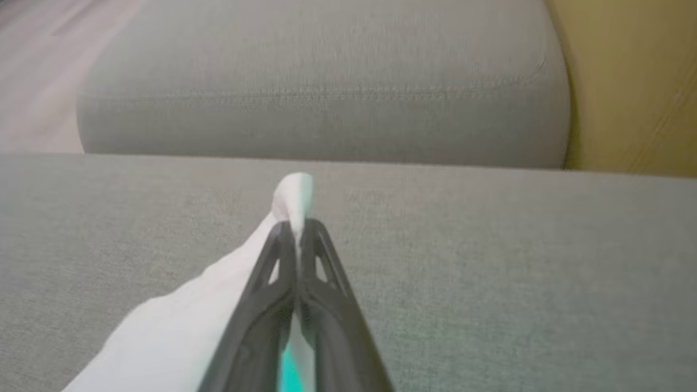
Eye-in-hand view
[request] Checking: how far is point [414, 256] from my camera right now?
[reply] 0.196 m
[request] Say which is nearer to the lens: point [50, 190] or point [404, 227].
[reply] point [404, 227]
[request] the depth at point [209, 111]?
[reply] 0.398 m
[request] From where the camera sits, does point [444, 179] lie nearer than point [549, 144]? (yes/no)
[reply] yes
